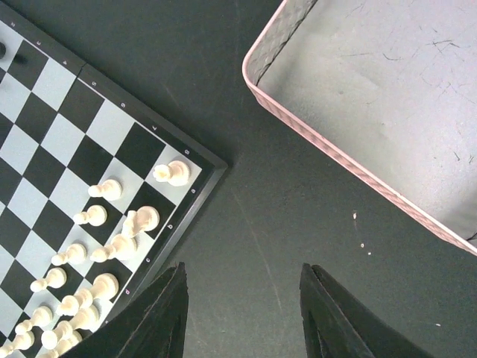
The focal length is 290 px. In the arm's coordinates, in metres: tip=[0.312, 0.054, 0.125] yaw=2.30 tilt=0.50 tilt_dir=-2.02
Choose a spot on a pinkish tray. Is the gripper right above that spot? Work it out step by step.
Pinkish tray: at (371, 78)
Spot straight below the gripper: (276, 226)
Offset right in the picture ≈ 0.064 m
Offset up in the picture ≈ 0.100 m
Picture right, in the arm's axes = (cos(yaw), sin(yaw)) = (cos(2.30), sin(2.30)) = (-0.666, 0.746)
Picture up, in the arm's axes = (-sin(yaw), cos(yaw)) = (-0.746, -0.666)
Move = offset right × picture right + offset up × picture up = 0.064 × (-0.666, 0.746) + 0.100 × (-0.746, -0.666) = (-0.117, -0.019) m
Target = tip + move = (0.312, 0.054) + (-0.117, -0.019) = (0.195, 0.035) m
Length of the move = √((-0.117)² + (-0.019)²) = 0.119 m
Lined up (within 0.02 m)? 0.119 ≥ 0.02, so no
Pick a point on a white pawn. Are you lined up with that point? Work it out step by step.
White pawn: at (95, 216)
Spot straight below the gripper: (276, 226)
Offset right in the picture ≈ -0.134 m
Offset up in the picture ≈ 0.007 m
Picture right, in the arm's axes = (cos(yaw), sin(yaw)) = (cos(2.30), sin(2.30)) = (-0.666, 0.746)
Picture up, in the arm's axes = (-sin(yaw), cos(yaw)) = (-0.746, -0.666)
Move = offset right × picture right + offset up × picture up = -0.134 × (-0.666, 0.746) + 0.007 × (-0.746, -0.666) = (0.084, -0.105) m
Target = tip + move = (0.312, 0.054) + (0.084, -0.105) = (0.396, -0.051) m
Length of the move = √(0.084² + (-0.105)²) = 0.134 m
Lined up (within 0.02 m)? 0.134 ≥ 0.02, so no
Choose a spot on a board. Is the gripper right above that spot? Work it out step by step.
Board: at (75, 130)
Spot straight below the gripper: (276, 226)
Offset right in the picture ≈ -0.156 m
Offset up in the picture ≈ 0.074 m
Picture right, in the arm's axes = (cos(yaw), sin(yaw)) = (cos(2.30), sin(2.30)) = (-0.666, 0.746)
Picture up, in the arm's axes = (-sin(yaw), cos(yaw)) = (-0.746, -0.666)
Move = offset right × picture right + offset up × picture up = -0.156 × (-0.666, 0.746) + 0.074 × (-0.746, -0.666) = (0.049, -0.166) m
Target = tip + move = (0.312, 0.054) + (0.049, -0.166) = (0.361, -0.112) m
Length of the move = √(0.049² + (-0.166)²) = 0.173 m
Lined up (within 0.02 m)? 0.173 ≥ 0.02, so no
